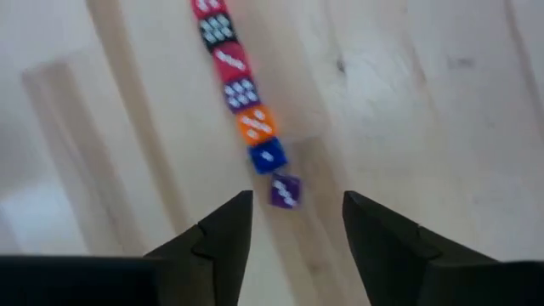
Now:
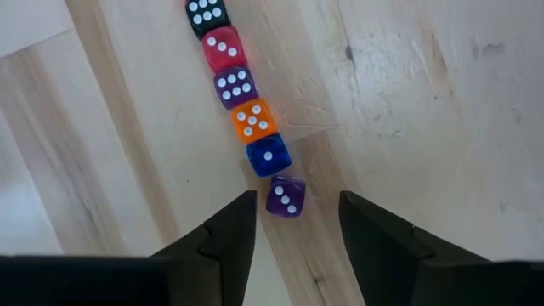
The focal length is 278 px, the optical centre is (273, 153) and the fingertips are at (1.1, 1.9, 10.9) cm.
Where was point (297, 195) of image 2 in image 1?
[294, 190]
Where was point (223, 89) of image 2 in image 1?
[231, 97]
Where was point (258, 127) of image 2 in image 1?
[261, 130]
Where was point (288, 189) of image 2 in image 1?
[286, 184]
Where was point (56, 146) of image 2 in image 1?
[80, 147]
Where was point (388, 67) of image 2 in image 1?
[375, 78]
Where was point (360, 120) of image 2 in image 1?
[351, 124]
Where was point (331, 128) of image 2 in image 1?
[325, 131]
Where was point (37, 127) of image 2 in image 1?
[64, 130]
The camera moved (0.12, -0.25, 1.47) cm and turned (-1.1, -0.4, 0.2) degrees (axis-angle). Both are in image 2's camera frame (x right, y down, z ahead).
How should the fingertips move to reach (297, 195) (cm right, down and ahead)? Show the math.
Match in image 1: (294, 190)
Lens distortion: small, but the point shifts too little to triangulate reliably
Estimated depth ≈ 10.5 cm
Right of the camera = (x − centre x) × depth ÷ focal length = (297 − 273) × 10.5 ÷ 278 = 0.9 cm
Down from the camera = (y − centre y) × depth ÷ focal length = (195 − 153) × 10.5 ÷ 278 = 1.6 cm
From the fingertips = (right, down, depth) − fingertips = (0.9, 1.6, 10.5) − (1.1, 1.9, 10.9) = (-0.2, -0.3, -0.4) cm
If I closed now, would that point be between the fingertips? yes
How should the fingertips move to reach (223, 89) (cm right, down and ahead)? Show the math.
Match in image 1: (231, 97)
Lens distortion: small
With the camera's turn undone = (231, 97) rotated by (1.1, 0.4, -0.2) degrees = (233, 92)
Disparity in x = 233 − 223 = 10 px
Pixels from centre = 233 − 273 = -40 px
Depth = (focal length × move right − pixels from centre × move ahead) ÷ disparity = (278 × 0.12 − (-40) × 1.47) ÷ 10 = (33.36 − (-58.8)) ÷ 10 = 92.16 ÷ 10 = 9.2 cm
Right of the camera = (x − centre x) × depth ÷ focal length = (223 − 273) × 9.2 ÷ 278 = -1.7 cm
Down from the camera = (y − centre y) × depth ÷ focal length = (89 − 153) × 9.2 ÷ 278 = -2.1 cm
From the fingertips = (right, down, depth) − fingertips = (-1.7, -2.1, 9.2) − (1.1, 1.9, 10.9) = (-2.8, -4.0, -1.7) cm
If I closed now, would that point be between the fingertips? no
